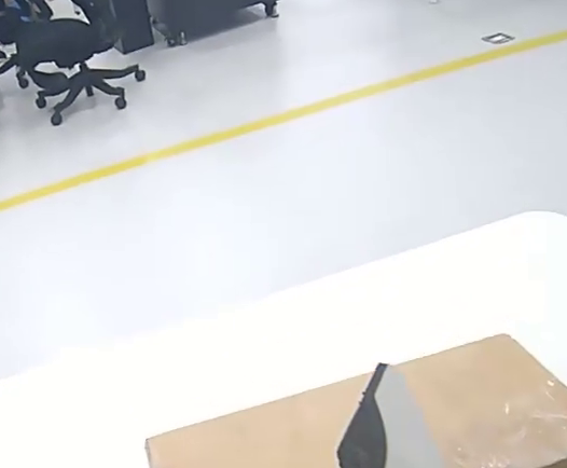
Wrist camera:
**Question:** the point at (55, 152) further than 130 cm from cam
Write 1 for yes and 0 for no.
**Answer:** 1

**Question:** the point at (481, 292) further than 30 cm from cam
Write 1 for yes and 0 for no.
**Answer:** 1

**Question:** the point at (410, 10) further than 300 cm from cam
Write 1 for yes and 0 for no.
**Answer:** 1

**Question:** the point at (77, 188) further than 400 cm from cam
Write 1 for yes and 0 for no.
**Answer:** 0

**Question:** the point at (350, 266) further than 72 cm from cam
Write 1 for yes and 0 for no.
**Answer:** 1

